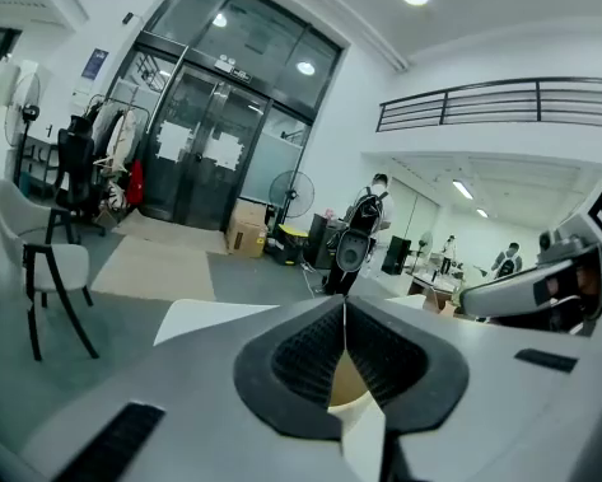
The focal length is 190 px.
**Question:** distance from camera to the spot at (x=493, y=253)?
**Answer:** It's roughly 408.6 cm from the lens.

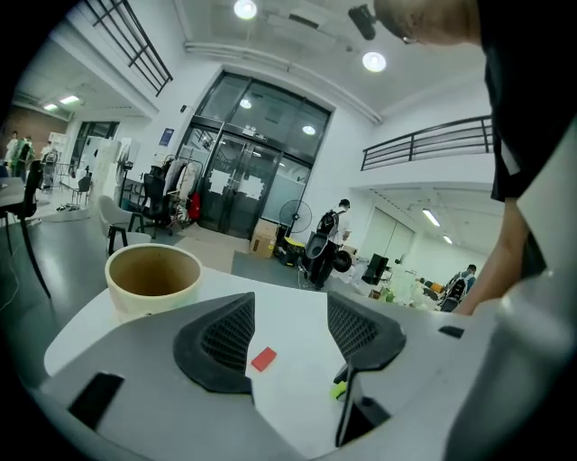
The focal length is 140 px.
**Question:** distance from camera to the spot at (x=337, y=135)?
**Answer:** It's roughly 327.2 cm from the lens.

